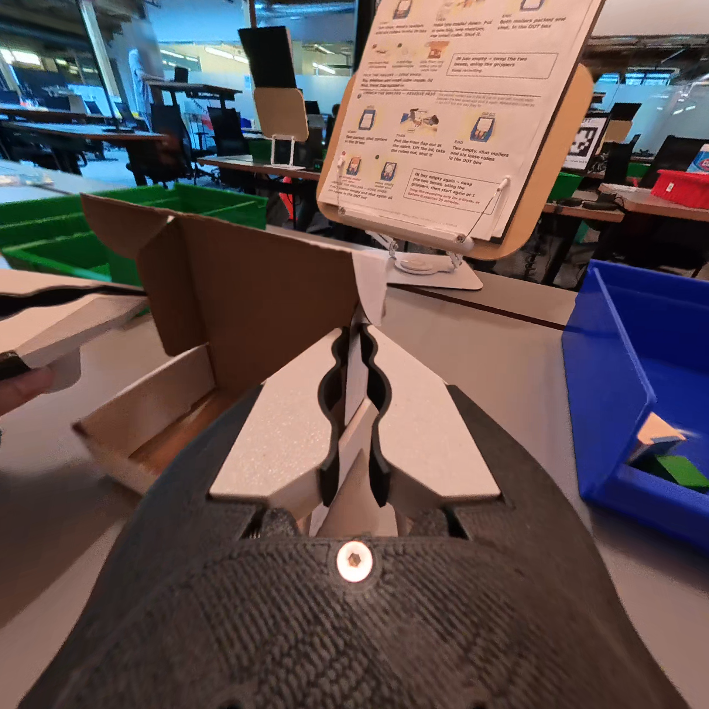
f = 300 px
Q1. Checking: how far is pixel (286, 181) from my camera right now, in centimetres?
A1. 205.0 centimetres

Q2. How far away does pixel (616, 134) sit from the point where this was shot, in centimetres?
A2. 353.9 centimetres

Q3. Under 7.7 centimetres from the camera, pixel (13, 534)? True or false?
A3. false

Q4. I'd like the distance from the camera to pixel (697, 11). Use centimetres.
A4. 413.9 centimetres

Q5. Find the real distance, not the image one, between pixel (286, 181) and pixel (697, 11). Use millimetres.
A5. 6685 millimetres

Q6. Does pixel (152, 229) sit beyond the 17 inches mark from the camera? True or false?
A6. false

